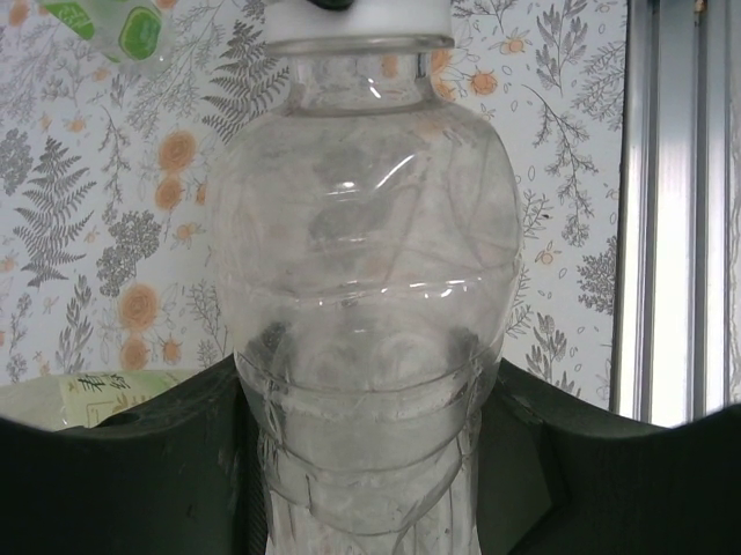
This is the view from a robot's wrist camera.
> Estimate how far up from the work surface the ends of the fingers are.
The tips are 7.3 in up.
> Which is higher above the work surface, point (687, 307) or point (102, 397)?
It's point (102, 397).
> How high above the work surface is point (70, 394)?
It's 6.5 in up.
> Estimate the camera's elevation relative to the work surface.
It's 13.1 in up.
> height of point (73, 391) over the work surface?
It's 6.5 in up.
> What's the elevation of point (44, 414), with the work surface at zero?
Its height is 6.9 in.
